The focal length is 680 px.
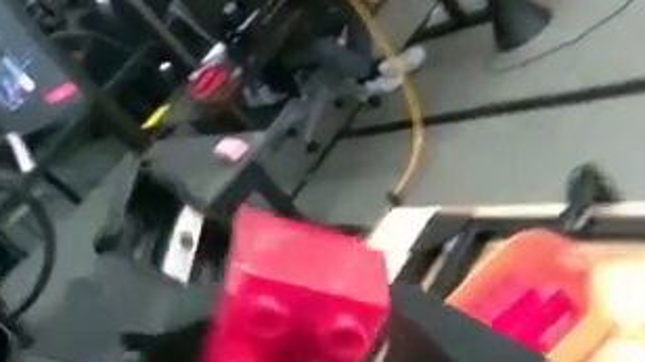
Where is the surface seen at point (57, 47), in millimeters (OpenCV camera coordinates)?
(-352, -177, 876)

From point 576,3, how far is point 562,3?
90 mm

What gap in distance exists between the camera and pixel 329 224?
2.83 m

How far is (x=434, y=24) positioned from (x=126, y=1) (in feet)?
5.22

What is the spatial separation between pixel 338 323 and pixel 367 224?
252.9 centimetres

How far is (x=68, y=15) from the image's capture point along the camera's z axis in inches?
137.79

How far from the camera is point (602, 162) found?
2109 mm

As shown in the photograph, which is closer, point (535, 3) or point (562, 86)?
point (562, 86)

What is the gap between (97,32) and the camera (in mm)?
3499

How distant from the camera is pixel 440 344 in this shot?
9.1 cm

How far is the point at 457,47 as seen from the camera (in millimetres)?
3404

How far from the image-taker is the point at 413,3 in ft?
13.15

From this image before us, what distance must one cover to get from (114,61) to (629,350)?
342.9 cm

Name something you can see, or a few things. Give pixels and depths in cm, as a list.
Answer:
- red block [296, 302]: 14.3 cm

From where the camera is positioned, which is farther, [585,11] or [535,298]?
[585,11]

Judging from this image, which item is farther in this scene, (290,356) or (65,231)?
(65,231)

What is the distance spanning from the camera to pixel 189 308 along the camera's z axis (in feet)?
0.60

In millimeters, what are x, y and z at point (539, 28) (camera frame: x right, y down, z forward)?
(909, -645, 2961)
